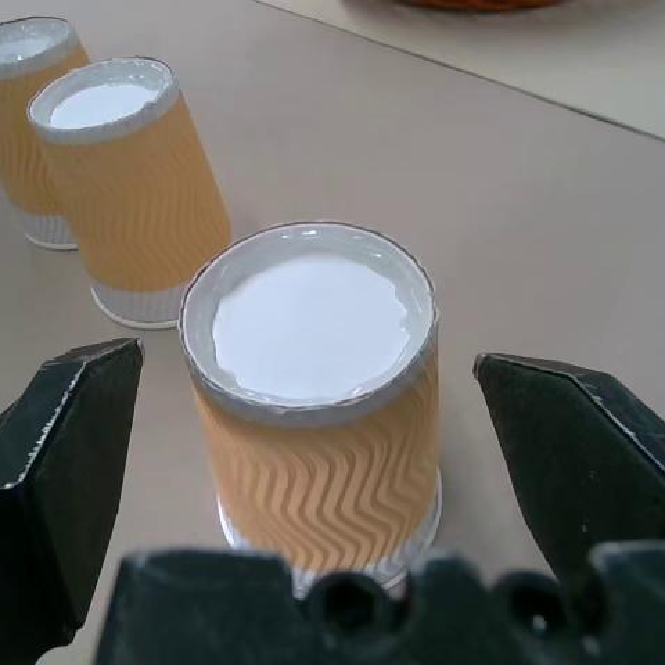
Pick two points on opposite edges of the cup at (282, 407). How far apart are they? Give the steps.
Actual span ≈ 5.4 cm
Endpoints: (198, 412), (436, 400)
Span in pixels = sqrt((436 - 198)^2 + (412 - 400)^2) = 238 px
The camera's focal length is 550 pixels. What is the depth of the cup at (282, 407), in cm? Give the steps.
Distance from the camera = focal length * actual span / span in pixels = 550 * 5.4 / 238 = 12.5 cm
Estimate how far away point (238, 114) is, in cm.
34.2
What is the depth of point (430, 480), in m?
0.14
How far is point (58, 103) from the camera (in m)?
0.20
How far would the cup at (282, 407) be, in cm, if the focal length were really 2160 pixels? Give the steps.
Distance from the camera = focal length * actual span / span in pixels = 2160 * 5.4 / 238 = 49.0 cm
